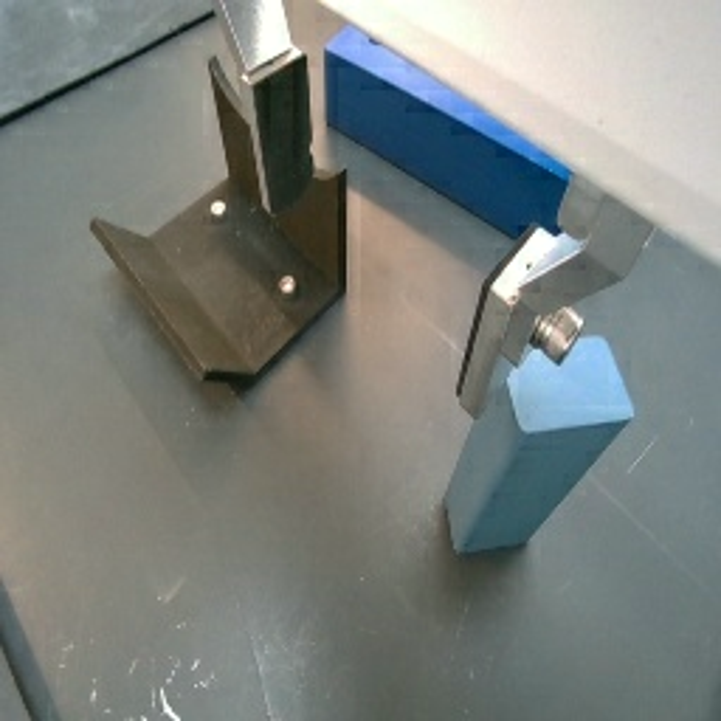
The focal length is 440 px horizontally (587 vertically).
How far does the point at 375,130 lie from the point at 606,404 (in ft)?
0.844

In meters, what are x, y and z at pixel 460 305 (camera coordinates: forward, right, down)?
(0.292, 0.072, -0.027)

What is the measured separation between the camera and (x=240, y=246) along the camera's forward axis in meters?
0.302

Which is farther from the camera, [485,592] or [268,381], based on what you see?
[268,381]

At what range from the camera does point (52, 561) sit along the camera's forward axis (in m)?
0.218

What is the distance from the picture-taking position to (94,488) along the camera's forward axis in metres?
0.234

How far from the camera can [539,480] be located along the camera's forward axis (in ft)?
0.552

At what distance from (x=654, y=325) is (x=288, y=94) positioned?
0.872 feet

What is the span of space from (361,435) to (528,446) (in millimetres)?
117

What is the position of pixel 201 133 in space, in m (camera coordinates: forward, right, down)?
(0.366, -0.126, -0.143)

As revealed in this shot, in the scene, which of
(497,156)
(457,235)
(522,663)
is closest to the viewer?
(522,663)

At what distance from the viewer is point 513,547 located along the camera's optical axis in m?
0.225

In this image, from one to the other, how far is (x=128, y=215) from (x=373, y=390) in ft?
0.690

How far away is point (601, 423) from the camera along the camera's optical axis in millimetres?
143

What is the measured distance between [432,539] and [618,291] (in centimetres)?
19.1

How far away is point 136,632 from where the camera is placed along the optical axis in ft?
0.674

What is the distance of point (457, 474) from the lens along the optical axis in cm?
21.1

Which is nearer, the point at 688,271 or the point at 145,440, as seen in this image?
the point at 145,440

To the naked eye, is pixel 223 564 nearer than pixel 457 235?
Yes

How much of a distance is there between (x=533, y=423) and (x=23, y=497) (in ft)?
0.831

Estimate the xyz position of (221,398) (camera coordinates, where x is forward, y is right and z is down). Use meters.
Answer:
(0.259, -0.077, 0.017)

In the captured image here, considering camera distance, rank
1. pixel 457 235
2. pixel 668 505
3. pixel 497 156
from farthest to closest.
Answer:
1. pixel 457 235
2. pixel 497 156
3. pixel 668 505

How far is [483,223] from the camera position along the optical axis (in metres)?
0.325
